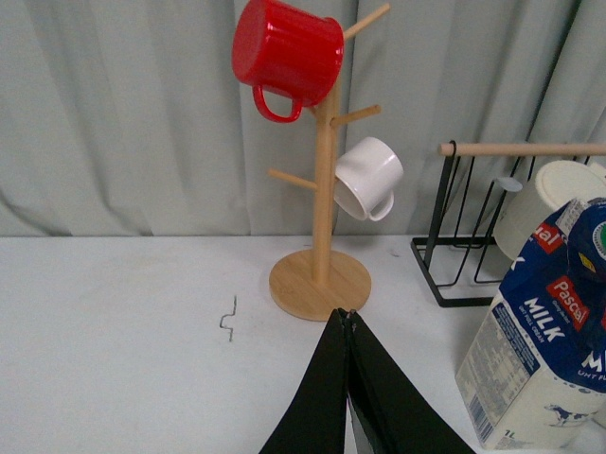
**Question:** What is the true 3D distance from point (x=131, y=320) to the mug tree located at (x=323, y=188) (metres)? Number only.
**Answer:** 0.262

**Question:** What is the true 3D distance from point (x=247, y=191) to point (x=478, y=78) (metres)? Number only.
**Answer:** 0.309

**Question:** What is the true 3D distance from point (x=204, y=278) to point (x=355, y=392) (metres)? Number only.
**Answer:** 0.433

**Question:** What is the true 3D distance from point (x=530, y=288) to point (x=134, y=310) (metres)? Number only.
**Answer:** 0.404

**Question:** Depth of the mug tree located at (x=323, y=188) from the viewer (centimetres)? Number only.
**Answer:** 38.7

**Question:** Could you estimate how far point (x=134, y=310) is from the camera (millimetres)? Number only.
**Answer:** 440

